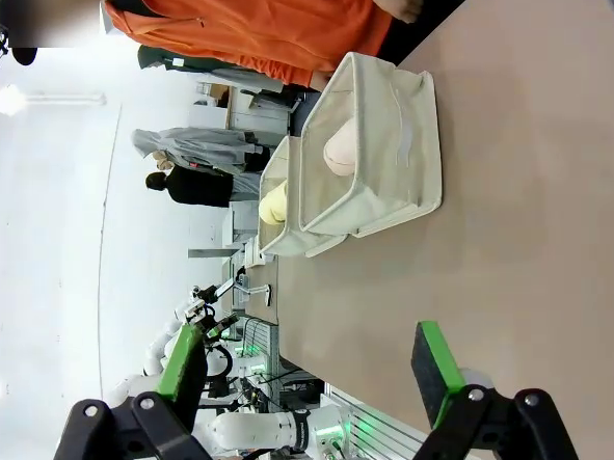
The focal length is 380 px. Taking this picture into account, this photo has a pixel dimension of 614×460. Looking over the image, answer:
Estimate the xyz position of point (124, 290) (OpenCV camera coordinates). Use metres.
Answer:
(-2.423, 0.790, 4.549)

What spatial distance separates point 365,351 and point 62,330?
4887 millimetres

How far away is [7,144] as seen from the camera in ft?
12.922

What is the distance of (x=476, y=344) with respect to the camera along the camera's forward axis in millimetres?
402

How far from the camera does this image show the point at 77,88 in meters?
4.255

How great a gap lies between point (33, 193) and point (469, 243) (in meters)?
5.376

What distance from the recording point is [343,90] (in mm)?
585

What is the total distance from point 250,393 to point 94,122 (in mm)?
4210

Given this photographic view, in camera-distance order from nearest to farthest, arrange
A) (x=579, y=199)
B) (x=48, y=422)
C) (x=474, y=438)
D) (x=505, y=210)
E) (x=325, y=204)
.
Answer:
(x=474, y=438) < (x=579, y=199) < (x=505, y=210) < (x=325, y=204) < (x=48, y=422)

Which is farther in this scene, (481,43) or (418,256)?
(418,256)

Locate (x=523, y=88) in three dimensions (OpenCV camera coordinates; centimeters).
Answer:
(23.6, -15.6, 34.6)

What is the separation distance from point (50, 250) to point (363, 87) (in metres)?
5.087

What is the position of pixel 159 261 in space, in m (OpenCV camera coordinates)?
(-1.975, 0.412, 4.774)

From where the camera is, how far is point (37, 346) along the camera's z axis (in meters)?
3.903

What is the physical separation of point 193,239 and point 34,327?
2.566m

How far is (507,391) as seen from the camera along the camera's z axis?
341 millimetres

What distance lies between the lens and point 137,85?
459.6cm

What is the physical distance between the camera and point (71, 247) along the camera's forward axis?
4.302 meters

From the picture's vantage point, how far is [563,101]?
0.295m

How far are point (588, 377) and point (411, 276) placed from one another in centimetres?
31.5

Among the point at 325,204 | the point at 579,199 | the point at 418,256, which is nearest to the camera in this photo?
the point at 579,199

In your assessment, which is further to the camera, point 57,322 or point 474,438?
point 57,322

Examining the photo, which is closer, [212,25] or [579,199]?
[579,199]
